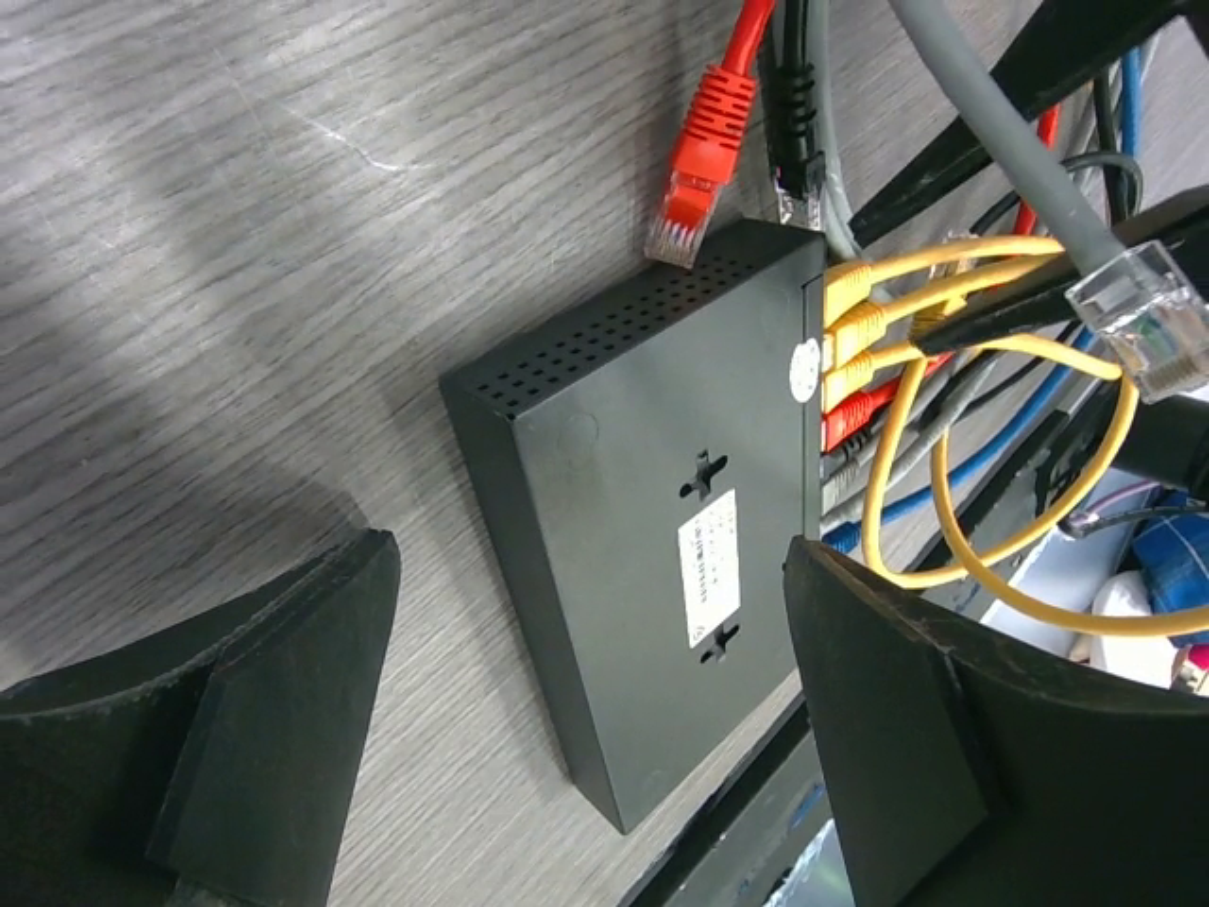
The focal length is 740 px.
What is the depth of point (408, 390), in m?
0.15
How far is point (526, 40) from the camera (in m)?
0.14
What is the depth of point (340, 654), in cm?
11.5
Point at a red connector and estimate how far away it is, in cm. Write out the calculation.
Position in the image: (711, 136)
Edge pixels: (686, 121), (740, 138)
Span in the image = √((740 - 686)² + (138 - 121)²) = 57 px
True span ≈ 1.2 cm
Depth = focal length · true span / span in the image = 740 · 1.2 / 57 = 15.6 cm
